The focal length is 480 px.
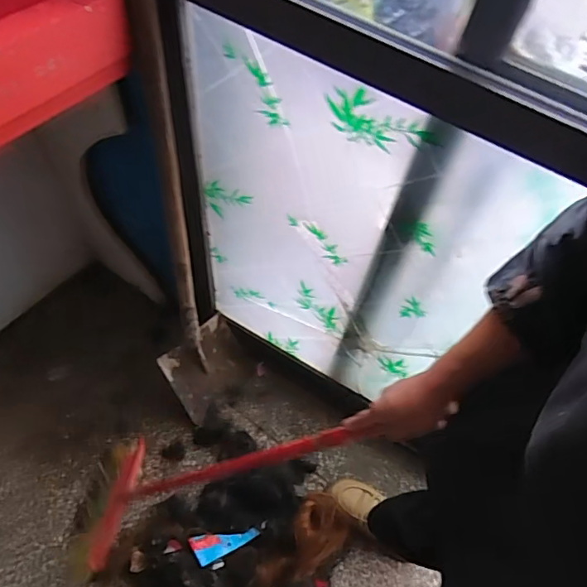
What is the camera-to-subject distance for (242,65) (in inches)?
25.02

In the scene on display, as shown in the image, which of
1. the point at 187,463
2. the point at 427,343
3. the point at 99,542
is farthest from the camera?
the point at 187,463

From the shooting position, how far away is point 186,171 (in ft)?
2.799

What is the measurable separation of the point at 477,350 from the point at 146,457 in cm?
90.0

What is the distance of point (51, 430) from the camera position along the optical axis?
1.133 metres

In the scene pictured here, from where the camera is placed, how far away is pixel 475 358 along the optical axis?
44.3 cm

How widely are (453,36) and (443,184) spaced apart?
0.961ft

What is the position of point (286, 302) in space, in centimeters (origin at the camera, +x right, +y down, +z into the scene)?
(-1.5, 2.0, 101.6)

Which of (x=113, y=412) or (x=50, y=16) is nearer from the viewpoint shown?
(x=50, y=16)

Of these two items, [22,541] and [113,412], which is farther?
[113,412]

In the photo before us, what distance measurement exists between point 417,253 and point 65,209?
31.93 inches

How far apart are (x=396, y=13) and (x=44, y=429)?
44.03 inches

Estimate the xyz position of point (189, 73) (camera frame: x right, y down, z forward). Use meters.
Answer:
(-0.147, -0.311, 0.702)

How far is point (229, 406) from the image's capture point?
3.888ft

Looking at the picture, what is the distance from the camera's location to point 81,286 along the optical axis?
4.232ft

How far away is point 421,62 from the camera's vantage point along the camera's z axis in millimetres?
490

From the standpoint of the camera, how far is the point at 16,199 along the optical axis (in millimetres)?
992

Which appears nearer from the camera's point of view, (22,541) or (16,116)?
(16,116)

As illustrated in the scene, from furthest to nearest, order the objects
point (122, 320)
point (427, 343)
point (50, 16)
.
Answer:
point (122, 320)
point (427, 343)
point (50, 16)

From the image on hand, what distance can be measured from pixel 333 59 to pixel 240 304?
26.58 inches

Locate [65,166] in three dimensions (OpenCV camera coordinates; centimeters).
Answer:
(-46.3, -25.6, 100.4)

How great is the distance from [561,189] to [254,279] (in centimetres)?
60.7

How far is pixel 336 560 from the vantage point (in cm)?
102.0
